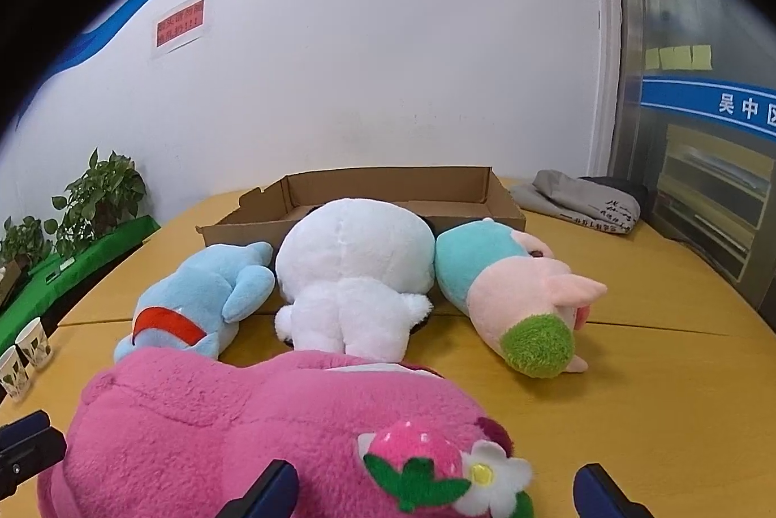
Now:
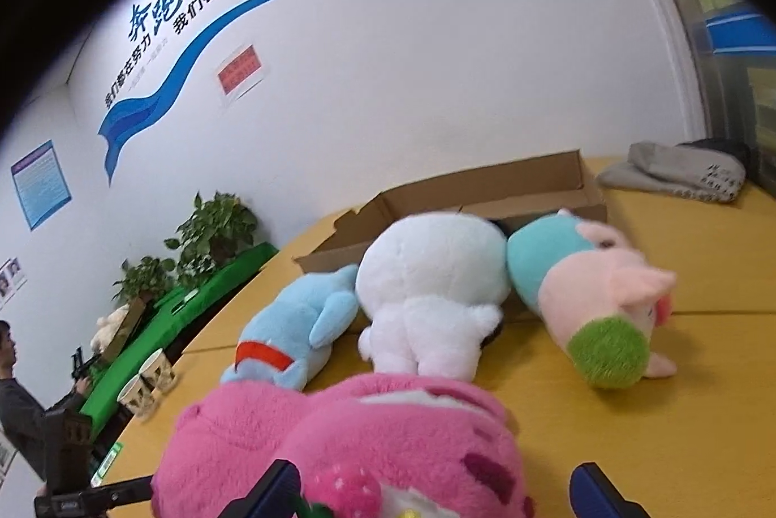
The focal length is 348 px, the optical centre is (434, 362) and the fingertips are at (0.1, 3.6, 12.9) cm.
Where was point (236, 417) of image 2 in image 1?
[170, 386]
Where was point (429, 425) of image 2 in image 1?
[435, 391]
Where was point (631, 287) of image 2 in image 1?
[567, 291]
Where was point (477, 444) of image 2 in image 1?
[479, 410]
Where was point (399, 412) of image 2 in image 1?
[398, 378]
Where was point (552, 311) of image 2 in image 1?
[486, 305]
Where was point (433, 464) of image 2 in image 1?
[457, 426]
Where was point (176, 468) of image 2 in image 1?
[93, 452]
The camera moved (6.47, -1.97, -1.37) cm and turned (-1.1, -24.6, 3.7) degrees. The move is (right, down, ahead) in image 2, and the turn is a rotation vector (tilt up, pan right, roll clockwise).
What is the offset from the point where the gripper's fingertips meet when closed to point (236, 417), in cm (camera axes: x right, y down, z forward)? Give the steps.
In image 1: (170, 386)
Lens distortion: too large to triangulate
Estimated depth ≈ 19.6 cm
Right of the camera ≈ -12.7 cm
Down from the camera ≈ 3.5 cm
From the fingertips = (right, down, depth) - fingertips = (-12.7, 3.5, 19.6) - (0.1, 3.6, 12.9) = (-12.8, -0.1, 6.7) cm
Would the fingertips close on that exact spot? no
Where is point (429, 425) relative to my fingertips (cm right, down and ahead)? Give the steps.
In image 1: (435, 391)
Lens distortion: small
With the camera's turn undone = (435, 391) rotated by (1.1, 24.6, -3.7) degrees = (596, 381)
Shift in x = 596 - 429 = 167 px
Pixels from centre = 596 - 434 = 162 px
Depth = (focal length · move right - pixels from centre · move ahead) / shift = (348 · 6.47 - 162 · (-1.37)) / 167 = (2251.56 - (-221.94)) / 167 = 2473.5 / 167 = 14.8 cm
Right of the camera = (x - centre x) · depth / focal length = (429 - 434) · 14.8 / 348 = -0.2 cm
Down from the camera = (y - centre y) · depth / focal length = (425 - 362) · 14.8 / 348 = 2.7 cm
From the fingertips = (right, down, depth) - fingertips = (-0.2, 2.7, 14.8) - (0.1, 3.6, 12.9) = (-0.3, -0.9, 1.9) cm
Would the fingertips close on that exact spot? no
